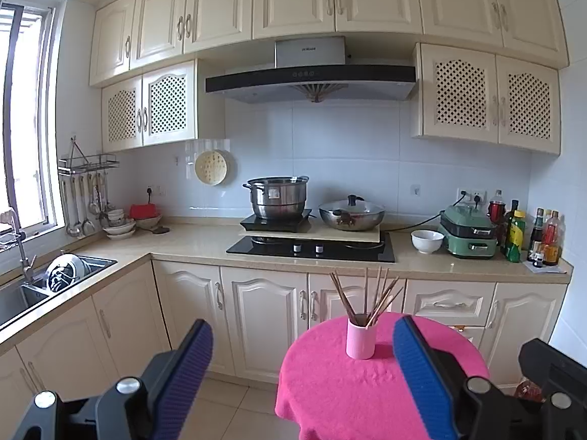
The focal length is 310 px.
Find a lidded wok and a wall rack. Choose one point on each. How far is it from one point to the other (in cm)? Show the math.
Lidded wok: at (352, 213), depth ~ 131.8 cm
Wall rack: at (86, 168), depth ~ 148.3 cm
Offset across the image ~ 152.2 cm
Depth offset = 148.3 - 131.8 = 16.5 cm
Total distance = sqrt(offset across the image**2 + depth offset**2) = sqrt(152.2**2 + 16.5**2) = 153.1 cm
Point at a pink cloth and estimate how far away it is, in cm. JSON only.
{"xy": [369, 416], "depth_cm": 59.3}
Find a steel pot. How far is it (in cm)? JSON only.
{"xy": [278, 198], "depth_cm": 140.0}
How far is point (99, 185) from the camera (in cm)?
161.5
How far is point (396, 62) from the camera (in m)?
1.358
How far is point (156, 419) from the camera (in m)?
0.069
